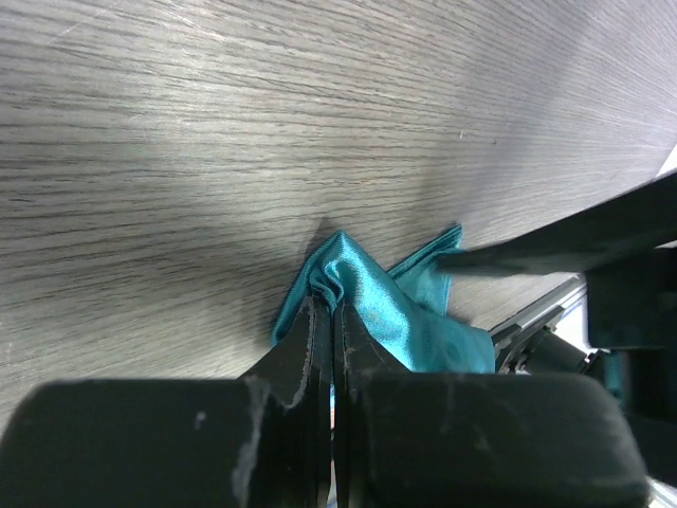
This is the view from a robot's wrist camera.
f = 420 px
viewer distance to point (108, 238) (millimeters):
93
closer to viewer point (243, 80) vs point (626, 128):
point (243, 80)
point (74, 147) distance from lens (millimeters):
79
point (426, 344) distance from lens (millimeters):
193
